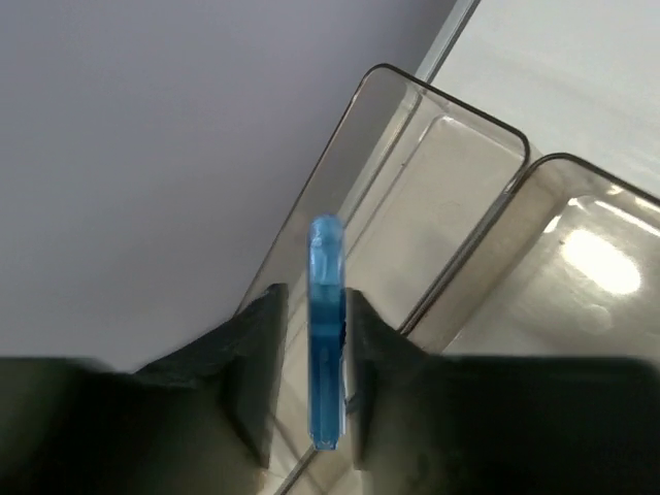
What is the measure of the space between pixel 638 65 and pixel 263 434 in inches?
7.58

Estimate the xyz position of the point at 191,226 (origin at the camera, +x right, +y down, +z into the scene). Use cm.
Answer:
(-7.7, -1.4, 22.5)

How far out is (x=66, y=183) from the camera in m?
0.173

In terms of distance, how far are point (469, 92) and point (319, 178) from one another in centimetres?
9.7

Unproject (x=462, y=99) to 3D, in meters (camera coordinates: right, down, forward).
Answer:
(0.068, -0.077, 0.205)

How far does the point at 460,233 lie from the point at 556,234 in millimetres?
43

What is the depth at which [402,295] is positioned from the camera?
8.65 inches

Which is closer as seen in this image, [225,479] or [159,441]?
[159,441]

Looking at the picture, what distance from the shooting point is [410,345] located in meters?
0.092

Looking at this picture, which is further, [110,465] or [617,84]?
[617,84]

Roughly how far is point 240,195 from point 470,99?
5.22 inches

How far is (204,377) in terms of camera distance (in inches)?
2.59

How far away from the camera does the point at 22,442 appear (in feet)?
0.099

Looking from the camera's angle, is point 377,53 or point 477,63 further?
point 377,53

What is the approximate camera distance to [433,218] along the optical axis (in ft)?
0.693

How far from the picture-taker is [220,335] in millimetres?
95

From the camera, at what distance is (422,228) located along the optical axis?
0.706 feet

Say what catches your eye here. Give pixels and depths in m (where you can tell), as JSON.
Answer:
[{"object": "light-blue bar", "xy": [326, 309]}, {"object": "amber-tinted containers", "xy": [464, 206], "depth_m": 0.200}]
